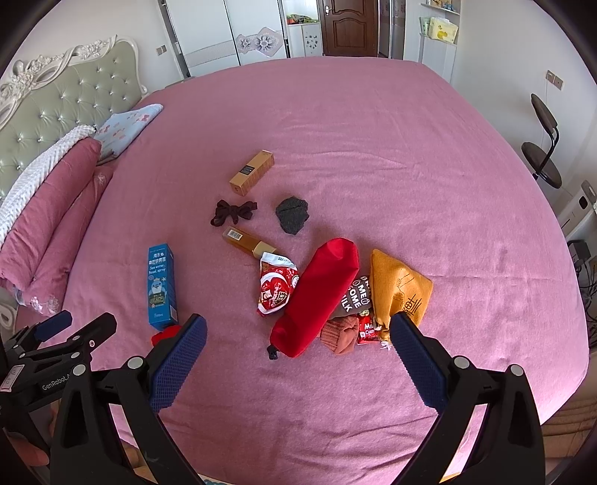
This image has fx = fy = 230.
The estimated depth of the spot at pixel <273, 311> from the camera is 348 mm.
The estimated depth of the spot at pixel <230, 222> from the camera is 475 mm.
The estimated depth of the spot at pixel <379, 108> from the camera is 649 mm.
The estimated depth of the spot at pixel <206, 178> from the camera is 562 mm.
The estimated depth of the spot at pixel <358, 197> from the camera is 461 mm.
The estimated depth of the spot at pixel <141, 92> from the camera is 1166 mm.
